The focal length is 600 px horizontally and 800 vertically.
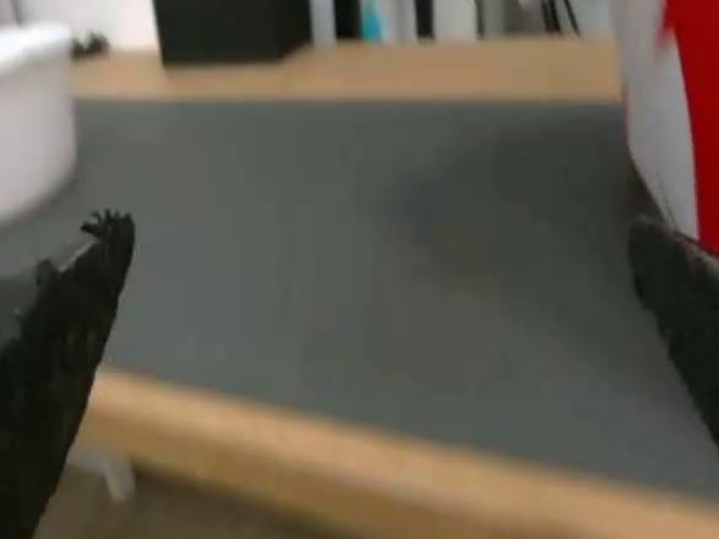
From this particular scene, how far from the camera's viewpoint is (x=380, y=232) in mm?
400

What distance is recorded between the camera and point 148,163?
55.2 cm

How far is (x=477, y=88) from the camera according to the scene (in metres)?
0.627

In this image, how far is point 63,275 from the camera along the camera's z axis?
0.097 metres

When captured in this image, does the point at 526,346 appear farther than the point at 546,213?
No

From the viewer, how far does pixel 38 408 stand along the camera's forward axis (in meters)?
0.088

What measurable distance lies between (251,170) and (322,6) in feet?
2.131

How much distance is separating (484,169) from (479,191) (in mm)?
35

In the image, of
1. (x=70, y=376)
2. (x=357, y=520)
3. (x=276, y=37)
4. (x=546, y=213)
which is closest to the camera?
(x=70, y=376)

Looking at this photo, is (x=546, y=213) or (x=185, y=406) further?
(x=546, y=213)

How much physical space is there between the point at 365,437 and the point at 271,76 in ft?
1.891

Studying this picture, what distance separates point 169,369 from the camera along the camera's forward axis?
30.5cm

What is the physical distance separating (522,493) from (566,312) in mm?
102

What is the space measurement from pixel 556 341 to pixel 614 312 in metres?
0.035

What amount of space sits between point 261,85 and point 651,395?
1.895ft

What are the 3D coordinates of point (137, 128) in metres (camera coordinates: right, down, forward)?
(-0.246, -0.118, 0.646)

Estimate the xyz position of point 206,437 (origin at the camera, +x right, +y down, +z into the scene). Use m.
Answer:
(-0.068, 0.056, 0.264)

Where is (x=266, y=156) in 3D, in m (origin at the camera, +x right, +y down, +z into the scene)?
(-0.086, -0.078, 0.539)

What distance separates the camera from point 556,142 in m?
0.477

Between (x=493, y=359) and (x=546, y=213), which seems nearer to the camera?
(x=493, y=359)

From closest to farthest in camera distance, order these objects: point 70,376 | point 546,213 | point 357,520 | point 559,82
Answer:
point 70,376
point 357,520
point 546,213
point 559,82

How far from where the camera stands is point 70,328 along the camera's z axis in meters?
0.098

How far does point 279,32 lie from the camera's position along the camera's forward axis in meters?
0.800
